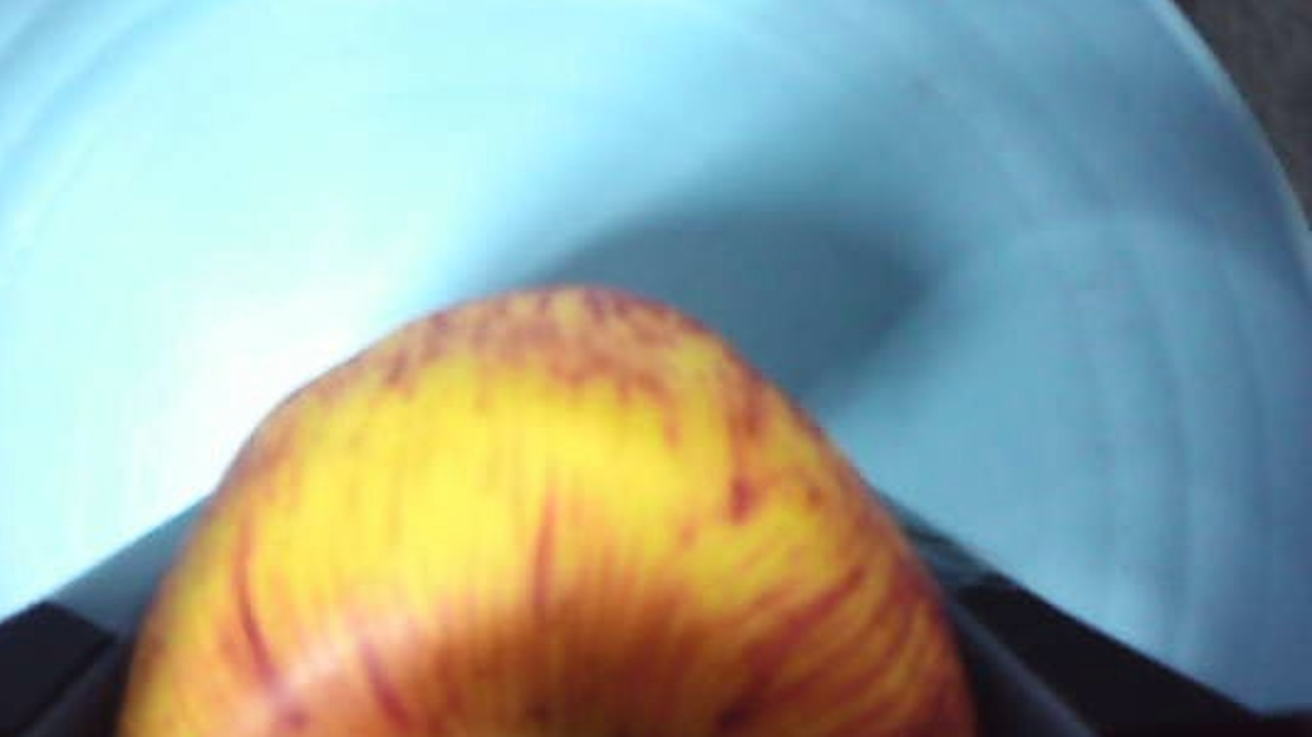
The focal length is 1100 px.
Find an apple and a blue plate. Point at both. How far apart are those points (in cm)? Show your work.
Apple: at (554, 563), depth ≈ 7.2 cm
Blue plate: at (234, 70), depth ≈ 14.7 cm
Gap in the image plane ≈ 6.3 cm
Depth gap = 14.7 - 7.2 = 7.5 cm
Straight-line distance = sqrt(gap in the image plane^2 + depth gap^2) = sqrt(6.3^2 + 7.5^2) = 9.8 cm
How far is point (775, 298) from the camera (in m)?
0.14
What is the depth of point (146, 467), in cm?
15.3
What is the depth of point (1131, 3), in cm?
12.0
